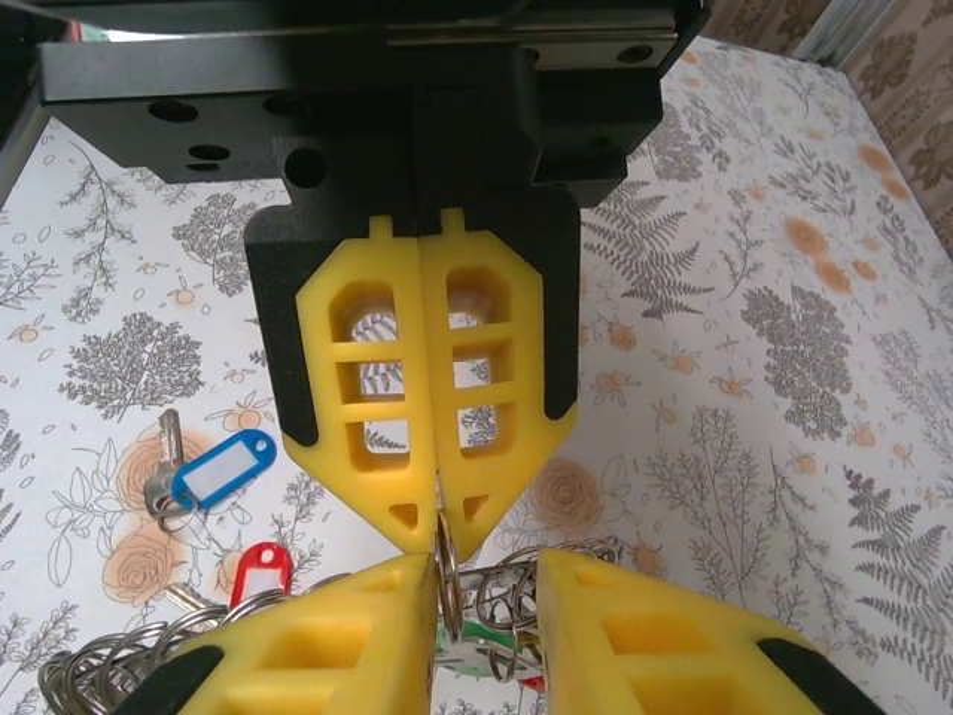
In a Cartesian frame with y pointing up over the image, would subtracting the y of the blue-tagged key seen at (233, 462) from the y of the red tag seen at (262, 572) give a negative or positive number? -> negative
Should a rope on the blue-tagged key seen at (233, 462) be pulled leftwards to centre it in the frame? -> no
